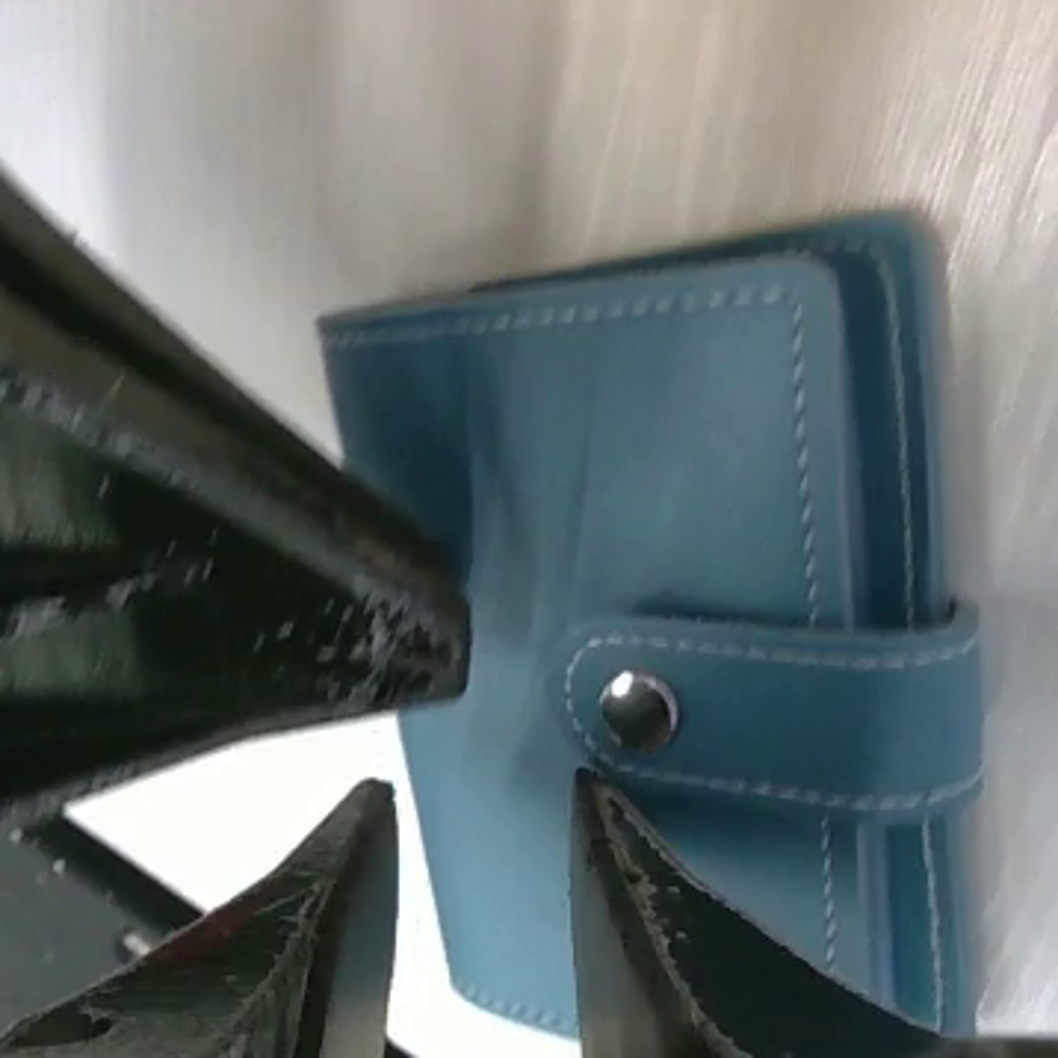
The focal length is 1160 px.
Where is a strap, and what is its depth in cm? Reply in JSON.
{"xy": [831, 722], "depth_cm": 12.5}
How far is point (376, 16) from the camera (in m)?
0.149
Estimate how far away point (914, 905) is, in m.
0.136
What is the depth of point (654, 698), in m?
0.136
